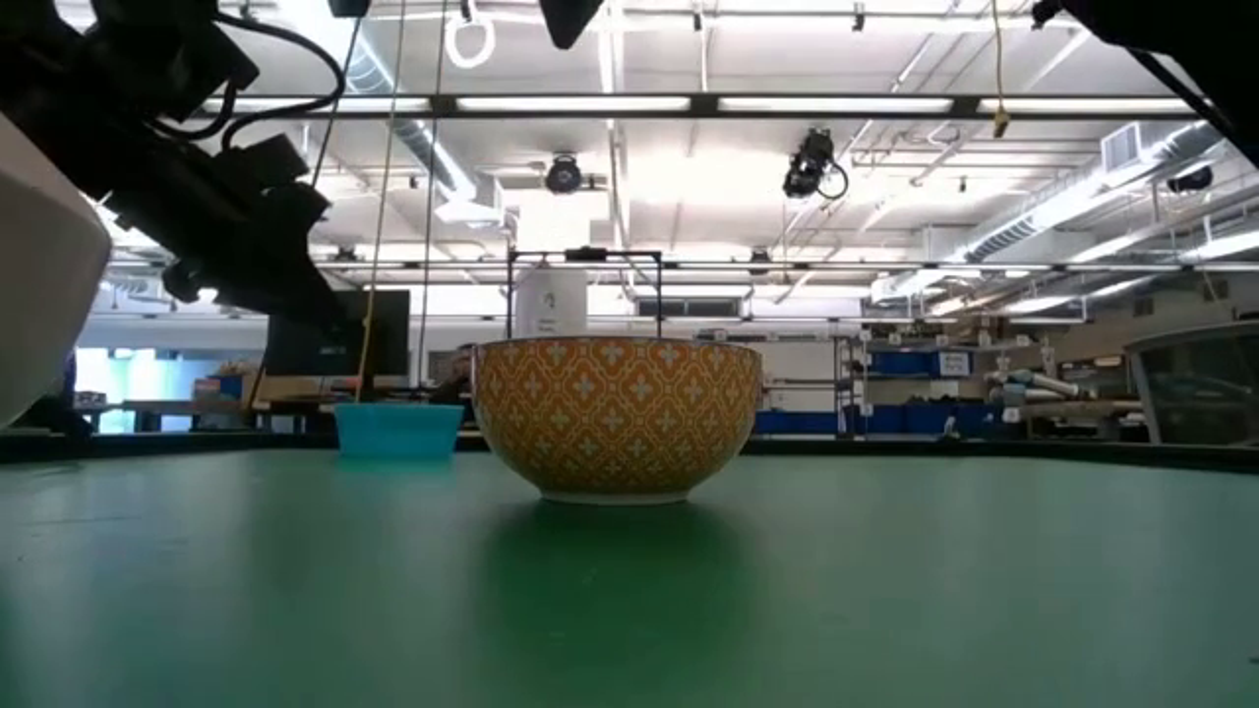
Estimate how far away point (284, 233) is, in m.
0.39
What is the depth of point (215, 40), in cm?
39.0
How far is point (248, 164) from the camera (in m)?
0.44
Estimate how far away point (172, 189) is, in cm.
40.2
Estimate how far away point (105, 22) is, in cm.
22.1
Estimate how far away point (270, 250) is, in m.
0.38
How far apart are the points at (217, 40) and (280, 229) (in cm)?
12.3
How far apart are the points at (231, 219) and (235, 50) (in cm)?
10.5
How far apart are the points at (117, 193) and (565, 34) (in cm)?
33.8
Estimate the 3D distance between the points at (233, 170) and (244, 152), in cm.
1.8
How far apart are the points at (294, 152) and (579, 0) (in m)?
0.34
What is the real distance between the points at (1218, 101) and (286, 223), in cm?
52.3
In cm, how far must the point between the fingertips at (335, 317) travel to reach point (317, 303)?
3.6
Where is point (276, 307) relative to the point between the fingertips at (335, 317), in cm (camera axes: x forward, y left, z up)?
-1.5, 3.8, 0.7
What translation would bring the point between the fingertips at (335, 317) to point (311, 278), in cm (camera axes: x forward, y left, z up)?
-4.0, -0.1, 2.6
